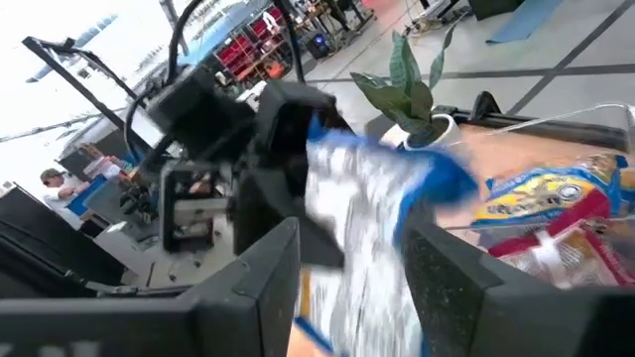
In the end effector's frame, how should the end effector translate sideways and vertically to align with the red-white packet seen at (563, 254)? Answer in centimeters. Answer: Go 17.5 centimeters to the right and 8.5 centimeters down.
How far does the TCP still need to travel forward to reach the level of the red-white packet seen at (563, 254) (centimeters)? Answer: 11.1 centimeters.
